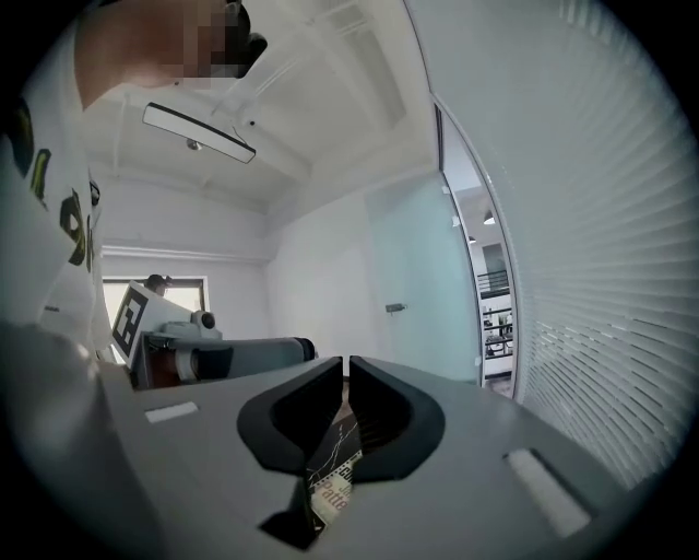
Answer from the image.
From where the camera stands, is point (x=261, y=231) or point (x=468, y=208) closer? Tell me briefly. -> Point (x=468, y=208) is in front.
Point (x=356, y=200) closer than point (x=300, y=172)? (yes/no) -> Yes.
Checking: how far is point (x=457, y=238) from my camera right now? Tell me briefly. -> It's 1.51 m away.
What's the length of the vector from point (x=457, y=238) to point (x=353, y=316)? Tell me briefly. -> 1.46 m
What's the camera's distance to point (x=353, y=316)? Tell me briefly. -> I'd say 1.99 m.
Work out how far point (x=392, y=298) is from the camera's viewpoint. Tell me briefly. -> Close to 1.78 m.
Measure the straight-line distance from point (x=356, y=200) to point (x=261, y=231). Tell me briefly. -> Just about 2.09 m.
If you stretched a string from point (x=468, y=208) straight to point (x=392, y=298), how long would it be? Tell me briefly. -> It's about 1.73 m.
